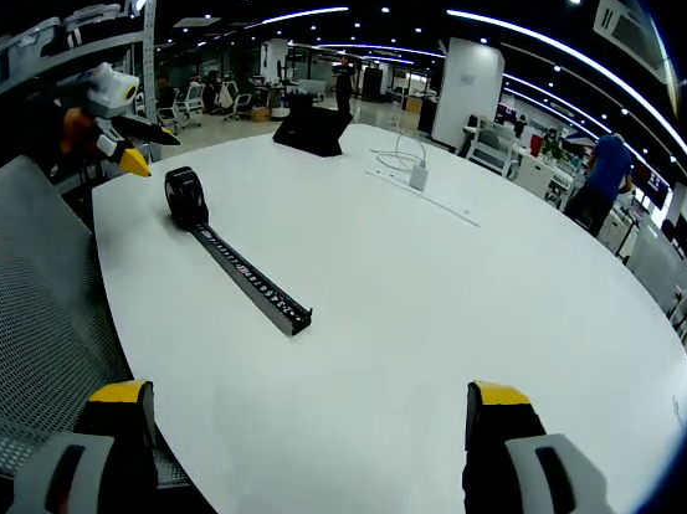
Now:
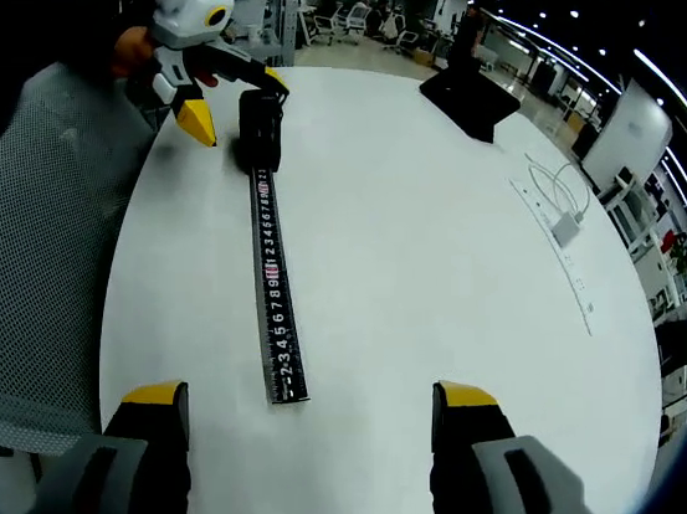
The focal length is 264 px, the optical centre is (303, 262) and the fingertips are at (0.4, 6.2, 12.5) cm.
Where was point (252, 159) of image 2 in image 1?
[188, 219]
